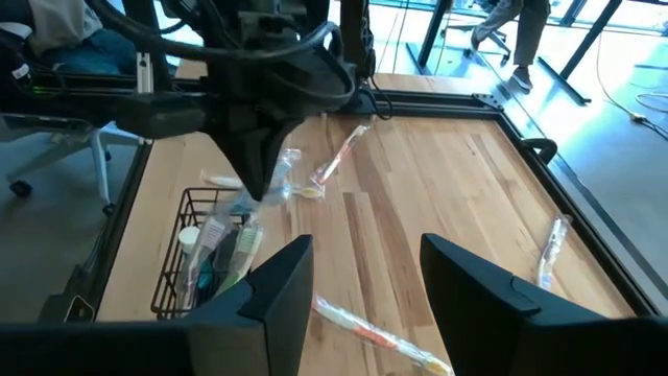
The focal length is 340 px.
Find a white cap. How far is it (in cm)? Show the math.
Pixel: (184, 238)
Edge pixels: (182, 248), (193, 226)
Size in the image = sqrt((193 - 182)**2 + (248 - 226)**2) = 25 px
Physical size ~ 2.6 cm
Distance from the camera = focal length * physical size / size in the image = 340 * 2.6 / 25 = 35.4 cm
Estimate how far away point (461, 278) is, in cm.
7.8
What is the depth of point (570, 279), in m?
0.515
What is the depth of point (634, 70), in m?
3.272
